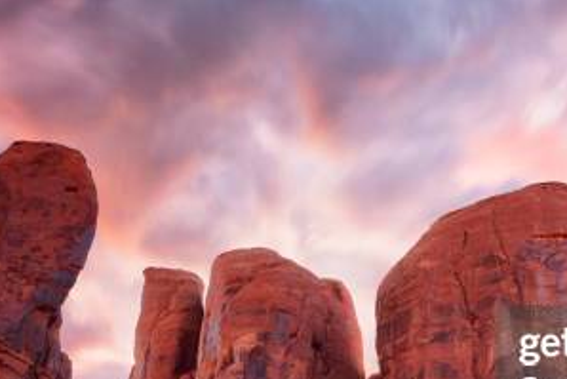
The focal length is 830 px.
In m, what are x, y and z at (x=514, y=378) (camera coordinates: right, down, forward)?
(13.10, 10.72, 45.59)

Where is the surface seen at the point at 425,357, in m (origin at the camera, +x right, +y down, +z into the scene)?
(8.57, 10.16, 49.31)

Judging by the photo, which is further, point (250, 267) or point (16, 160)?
point (250, 267)

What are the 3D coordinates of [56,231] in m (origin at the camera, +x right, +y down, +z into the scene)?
(-8.17, 1.57, 31.53)

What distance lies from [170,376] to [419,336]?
79.9ft

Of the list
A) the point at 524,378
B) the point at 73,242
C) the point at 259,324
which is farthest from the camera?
the point at 259,324

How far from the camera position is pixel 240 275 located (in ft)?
192

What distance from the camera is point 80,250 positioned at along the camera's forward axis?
3200 centimetres

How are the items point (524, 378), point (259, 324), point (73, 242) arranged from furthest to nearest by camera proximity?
point (259, 324) > point (524, 378) > point (73, 242)

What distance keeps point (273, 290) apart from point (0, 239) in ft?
89.6

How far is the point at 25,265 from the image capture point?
100ft

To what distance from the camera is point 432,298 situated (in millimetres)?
50724

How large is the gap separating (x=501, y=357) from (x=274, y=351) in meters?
14.7

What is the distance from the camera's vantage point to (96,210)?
3289cm

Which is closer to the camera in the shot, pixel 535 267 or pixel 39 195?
pixel 39 195

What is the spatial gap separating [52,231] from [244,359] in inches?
932

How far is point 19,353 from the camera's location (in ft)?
96.4

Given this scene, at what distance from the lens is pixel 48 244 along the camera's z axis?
31217 mm

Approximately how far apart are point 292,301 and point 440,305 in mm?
10508

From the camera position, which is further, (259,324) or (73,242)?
(259,324)

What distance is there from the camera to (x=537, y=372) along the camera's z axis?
150 ft

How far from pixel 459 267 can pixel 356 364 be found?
1258cm

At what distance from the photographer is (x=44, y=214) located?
1245 inches
